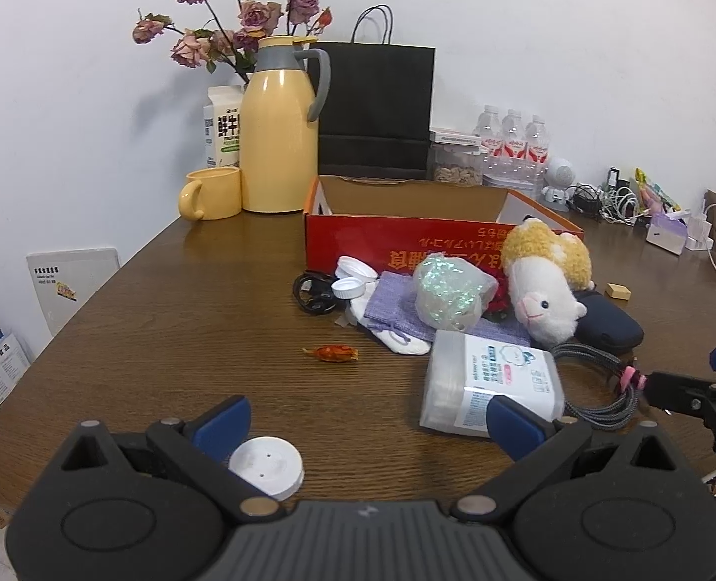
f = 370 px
Could you estimate how far pixel (340, 365) is from the camera, in cm?
=> 27.3 centimeters
What distance is pixel (546, 377) from the camera at, in cm?
=> 20.1 centimeters
Pixel (340, 365) and pixel (619, 467): distance, in cm?
=> 22.5 centimeters
Depth estimate for pixel (248, 448), please. I need it in cm.
=> 18.8 centimeters
